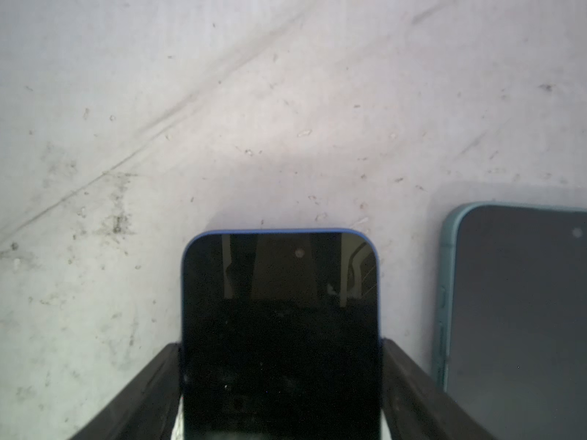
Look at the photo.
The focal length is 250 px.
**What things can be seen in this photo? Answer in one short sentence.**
Two phone-like devices, a pair of dark gripper fingers and a scuffed white surface are in view.

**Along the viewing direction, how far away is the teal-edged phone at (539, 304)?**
About 94 millimeters

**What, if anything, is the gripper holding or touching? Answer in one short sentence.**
Its fingers are at the sides of a glossy black, squarish phone-like device with a blue edge, and appear to be touching it.

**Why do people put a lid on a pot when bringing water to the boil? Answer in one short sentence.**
A lid keeps heat in, so the water boils sooner.

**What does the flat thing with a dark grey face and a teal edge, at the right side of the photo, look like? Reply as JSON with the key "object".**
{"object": "phone"}

